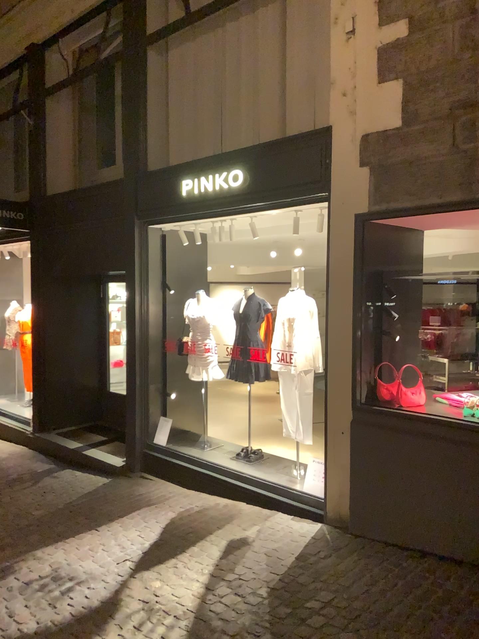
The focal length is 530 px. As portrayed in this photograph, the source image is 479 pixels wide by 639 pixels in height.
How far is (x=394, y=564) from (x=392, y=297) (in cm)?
196

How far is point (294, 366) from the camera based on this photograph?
14.6 ft

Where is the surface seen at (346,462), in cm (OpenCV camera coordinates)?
(82, 113, 402)

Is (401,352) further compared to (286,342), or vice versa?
(286,342)

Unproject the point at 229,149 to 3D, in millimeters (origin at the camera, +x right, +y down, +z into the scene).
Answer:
(-81, -1475, 4828)

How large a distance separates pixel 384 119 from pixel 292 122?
871mm

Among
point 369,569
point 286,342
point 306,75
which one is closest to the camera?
point 369,569

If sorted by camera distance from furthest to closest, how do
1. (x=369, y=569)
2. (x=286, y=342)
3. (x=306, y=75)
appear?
(x=286, y=342)
(x=306, y=75)
(x=369, y=569)

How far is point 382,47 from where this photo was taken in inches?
147

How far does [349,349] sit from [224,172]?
6.63 ft

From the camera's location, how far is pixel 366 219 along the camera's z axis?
3895 millimetres

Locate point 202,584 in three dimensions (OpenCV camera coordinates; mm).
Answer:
(-229, 1711, 3354)

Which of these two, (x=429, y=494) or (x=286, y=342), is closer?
(x=429, y=494)

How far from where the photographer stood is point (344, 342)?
13.1 feet

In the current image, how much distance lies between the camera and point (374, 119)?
12.4 feet

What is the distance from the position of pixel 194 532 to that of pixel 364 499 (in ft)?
4.38

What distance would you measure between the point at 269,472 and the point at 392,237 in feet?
7.84

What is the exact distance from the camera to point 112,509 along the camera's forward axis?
4781 mm

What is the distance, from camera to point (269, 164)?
451 centimetres

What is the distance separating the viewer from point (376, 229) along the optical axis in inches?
165

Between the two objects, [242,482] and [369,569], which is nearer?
[369,569]

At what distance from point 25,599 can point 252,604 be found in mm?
1441

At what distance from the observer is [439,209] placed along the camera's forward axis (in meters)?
3.57
